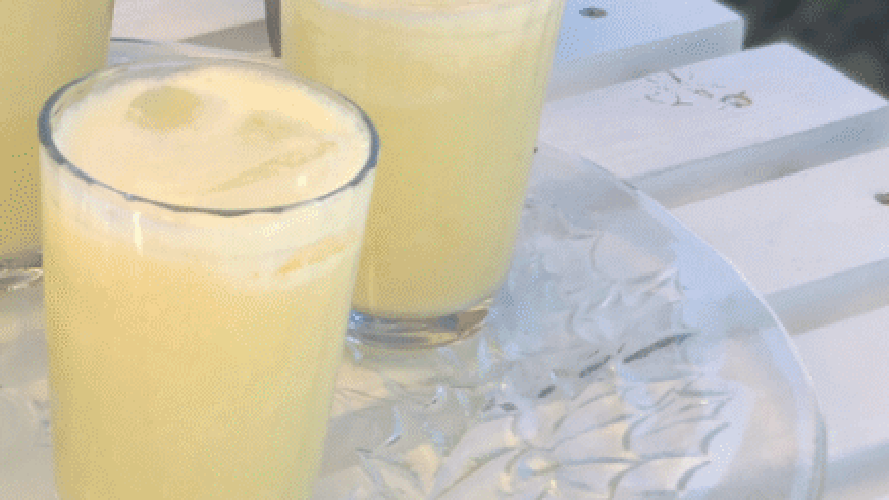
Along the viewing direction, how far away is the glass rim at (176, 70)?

85.0 cm

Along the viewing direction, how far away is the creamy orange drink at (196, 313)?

80.7 cm

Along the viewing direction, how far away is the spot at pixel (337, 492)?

86.6 cm

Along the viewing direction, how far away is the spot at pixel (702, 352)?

92.2 cm

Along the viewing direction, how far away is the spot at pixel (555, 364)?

91.8 cm

